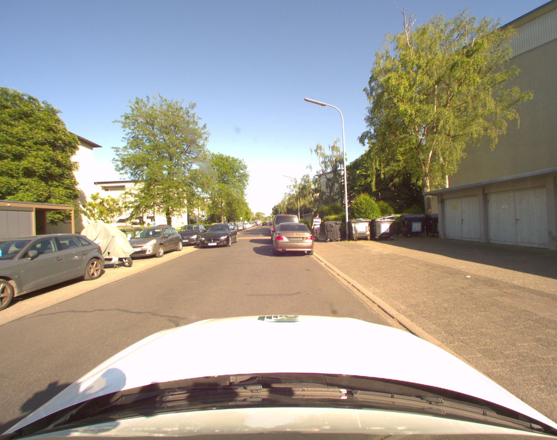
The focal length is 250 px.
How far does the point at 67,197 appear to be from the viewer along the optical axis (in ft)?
76.6

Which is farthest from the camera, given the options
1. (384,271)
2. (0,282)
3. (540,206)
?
(540,206)

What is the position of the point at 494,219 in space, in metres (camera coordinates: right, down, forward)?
(9.66, -0.03, 11.35)

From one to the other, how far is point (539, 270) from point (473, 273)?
161cm

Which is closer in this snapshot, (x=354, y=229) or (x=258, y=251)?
(x=258, y=251)

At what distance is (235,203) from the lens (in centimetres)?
6939

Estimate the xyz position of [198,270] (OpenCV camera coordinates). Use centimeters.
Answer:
(-256, 159, 794)

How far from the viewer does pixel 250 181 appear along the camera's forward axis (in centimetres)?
7383

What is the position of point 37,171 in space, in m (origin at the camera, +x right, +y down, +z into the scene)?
(-21.97, -4.30, 22.39)

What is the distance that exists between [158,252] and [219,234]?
4.26 m

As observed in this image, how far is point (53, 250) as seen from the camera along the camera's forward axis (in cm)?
630

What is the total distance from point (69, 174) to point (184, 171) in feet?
38.9

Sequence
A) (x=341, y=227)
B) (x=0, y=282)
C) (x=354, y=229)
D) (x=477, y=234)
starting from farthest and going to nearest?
(x=341, y=227), (x=354, y=229), (x=477, y=234), (x=0, y=282)

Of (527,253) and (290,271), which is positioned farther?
(527,253)

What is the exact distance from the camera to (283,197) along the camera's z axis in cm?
7330

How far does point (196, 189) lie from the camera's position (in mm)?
37338

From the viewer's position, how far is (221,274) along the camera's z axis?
7.21 metres

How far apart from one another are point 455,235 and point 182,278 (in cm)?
1413

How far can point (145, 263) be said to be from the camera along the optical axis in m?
10.3

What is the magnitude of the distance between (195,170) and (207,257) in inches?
854

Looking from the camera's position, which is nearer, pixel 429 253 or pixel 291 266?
pixel 291 266

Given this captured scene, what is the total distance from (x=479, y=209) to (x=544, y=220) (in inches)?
108

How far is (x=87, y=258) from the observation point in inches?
280
